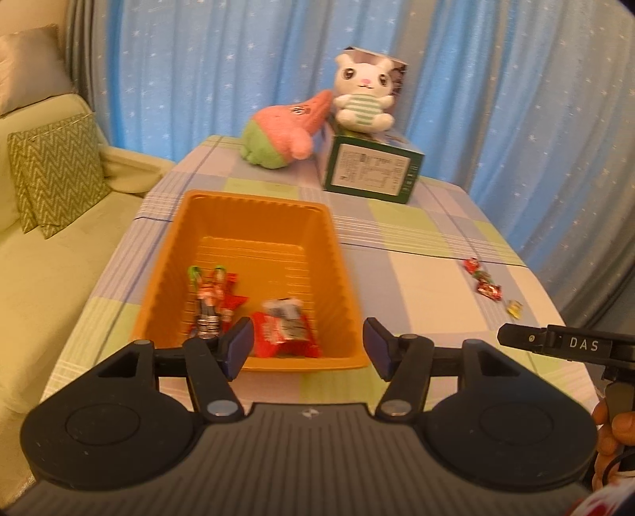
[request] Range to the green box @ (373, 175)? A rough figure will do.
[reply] The green box @ (373, 175) lies at roughly 61 centimetres from the camera.
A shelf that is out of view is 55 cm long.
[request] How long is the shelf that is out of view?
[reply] The shelf is 55 cm long.
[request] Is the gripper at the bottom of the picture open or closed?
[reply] The gripper is open.
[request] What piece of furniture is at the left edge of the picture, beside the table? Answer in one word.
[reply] Sofa
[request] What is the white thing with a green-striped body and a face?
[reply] A stuffed toy animal
